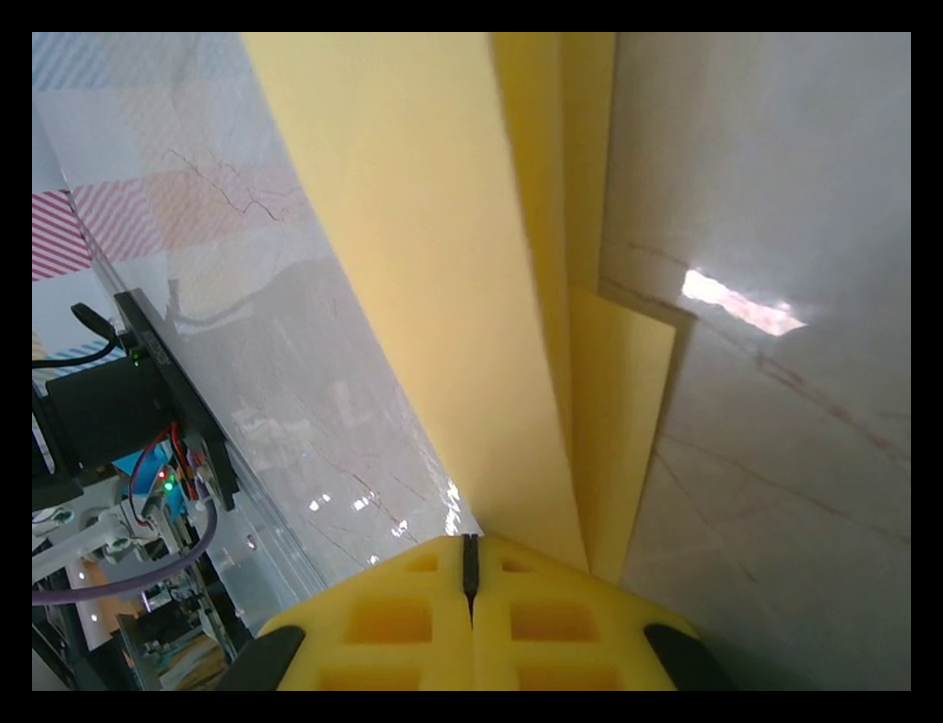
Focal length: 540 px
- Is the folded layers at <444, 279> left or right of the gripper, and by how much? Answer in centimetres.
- 0.4 centimeters to the left
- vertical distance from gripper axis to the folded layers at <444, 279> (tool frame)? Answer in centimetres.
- 5.3 centimeters up
